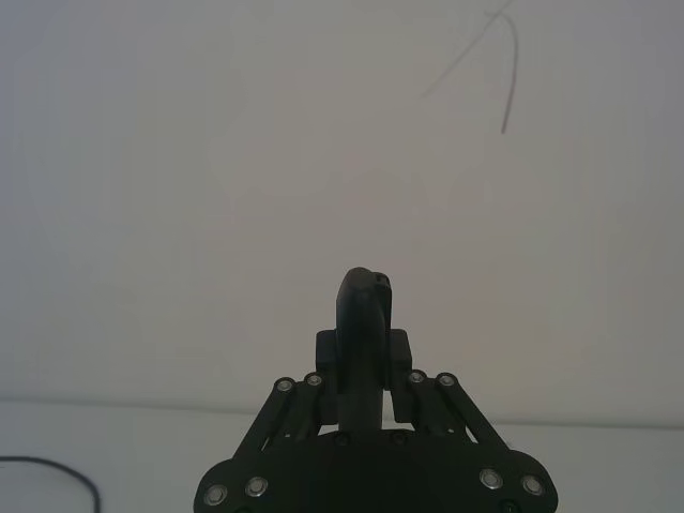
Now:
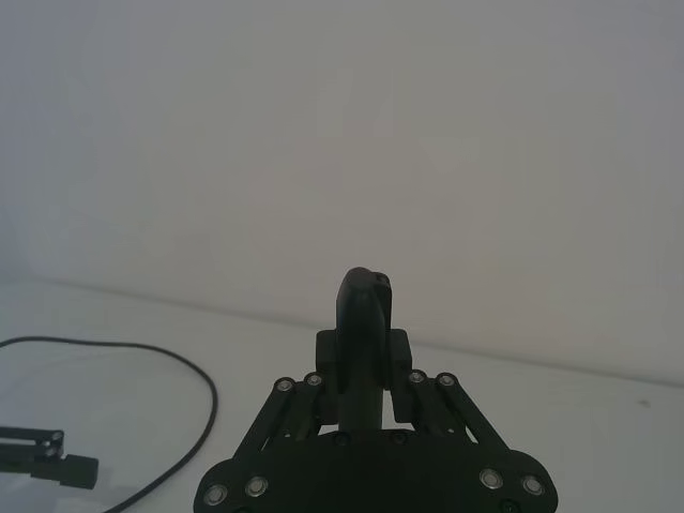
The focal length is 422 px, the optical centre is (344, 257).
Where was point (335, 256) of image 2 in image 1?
[223, 330]
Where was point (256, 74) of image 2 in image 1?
[130, 159]
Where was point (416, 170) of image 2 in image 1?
[293, 244]
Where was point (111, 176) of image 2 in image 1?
out of view
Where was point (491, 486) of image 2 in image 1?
on the gripper
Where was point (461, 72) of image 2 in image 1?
[323, 158]
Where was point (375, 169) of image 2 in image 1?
[254, 245]
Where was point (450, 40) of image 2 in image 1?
[310, 131]
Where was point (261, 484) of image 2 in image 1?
on the gripper
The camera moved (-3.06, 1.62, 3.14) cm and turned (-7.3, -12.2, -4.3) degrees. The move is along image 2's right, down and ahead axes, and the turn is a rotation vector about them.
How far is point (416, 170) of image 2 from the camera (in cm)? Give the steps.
Same point in image 1: (293, 244)
Lens distortion: small
Corrected for the turn = (293, 244) rotated by (7.3, 12.2, 4.3) degrees = (386, 189)
Shift in x = 386 - 416 = -30 px
Pixels from centre = 386 - 344 = 42 px
Depth = (focal length × move right - pixels from centre × move ahead) / shift = (422 × (-3.06) - 42 × 3.14) / (-30) = (-1291.32 - 131.88) / (-30) = -1423.2 / (-30) = 47.4 cm
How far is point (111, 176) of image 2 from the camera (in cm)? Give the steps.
Same point in image 1: out of view, so can't triangulate
Estimated depth ≈ 56.8 cm
